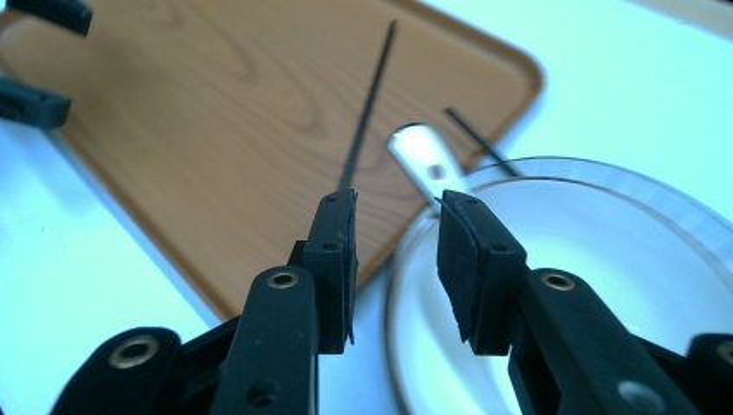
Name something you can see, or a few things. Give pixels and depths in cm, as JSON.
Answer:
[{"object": "pale utensil handle", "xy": [424, 163], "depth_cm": 13.3}, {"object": "tray chopstick", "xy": [367, 104], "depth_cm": 26.3}]

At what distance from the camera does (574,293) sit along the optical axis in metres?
0.066

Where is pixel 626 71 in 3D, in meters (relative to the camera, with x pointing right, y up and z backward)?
(0.195, 0.101, -0.279)

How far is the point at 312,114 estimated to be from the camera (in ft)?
0.852

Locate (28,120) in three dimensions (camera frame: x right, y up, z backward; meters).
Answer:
(-0.177, 0.046, -0.196)

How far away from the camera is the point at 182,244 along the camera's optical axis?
21.2cm

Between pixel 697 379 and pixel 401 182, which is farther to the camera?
pixel 401 182

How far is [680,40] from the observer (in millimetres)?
296

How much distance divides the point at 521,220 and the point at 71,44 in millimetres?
362

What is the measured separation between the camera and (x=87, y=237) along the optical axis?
0.217m

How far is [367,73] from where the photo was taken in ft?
0.914

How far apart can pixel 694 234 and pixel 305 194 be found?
0.670ft

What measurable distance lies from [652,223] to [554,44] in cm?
21.4

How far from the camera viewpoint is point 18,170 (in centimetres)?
24.1

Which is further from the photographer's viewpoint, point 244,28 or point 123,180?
point 244,28

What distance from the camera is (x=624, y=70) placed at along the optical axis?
0.280 meters
